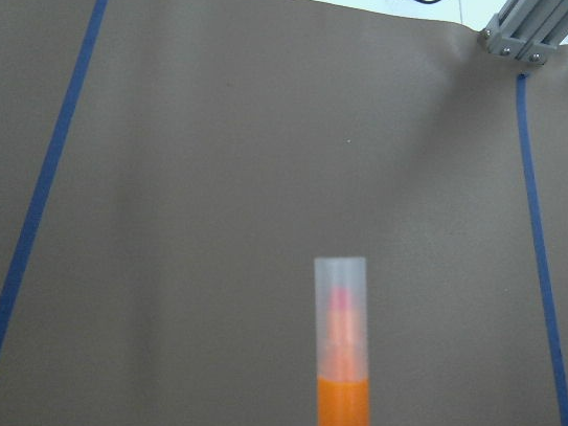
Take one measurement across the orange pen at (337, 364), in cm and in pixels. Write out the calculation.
Actual size ≈ 1.4 cm
Endpoints: (318, 365), (366, 364)
Size in pixels = sqrt((366 - 318)^2 + (365 - 364)^2) = 48 px
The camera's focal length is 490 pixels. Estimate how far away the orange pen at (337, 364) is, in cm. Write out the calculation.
Depth = focal length * actual size / size in pixels = 490 * 1.4 / 48 = 14.3 cm
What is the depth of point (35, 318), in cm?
32.0
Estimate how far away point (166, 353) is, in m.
0.33
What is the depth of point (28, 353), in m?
0.31
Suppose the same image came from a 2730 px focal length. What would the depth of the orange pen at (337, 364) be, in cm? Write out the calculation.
Depth = focal length * actual size / size in pixels = 2730 * 1.4 / 48 = 79.6 cm
